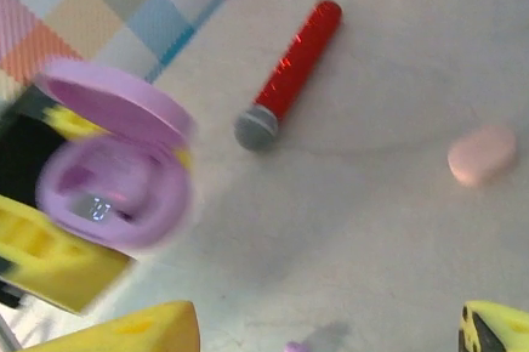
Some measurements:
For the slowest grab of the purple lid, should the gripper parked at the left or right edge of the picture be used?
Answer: right
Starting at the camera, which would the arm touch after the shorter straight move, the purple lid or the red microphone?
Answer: the purple lid
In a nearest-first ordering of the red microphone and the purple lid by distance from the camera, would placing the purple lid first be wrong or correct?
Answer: correct
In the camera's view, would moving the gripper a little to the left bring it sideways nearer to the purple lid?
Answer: yes
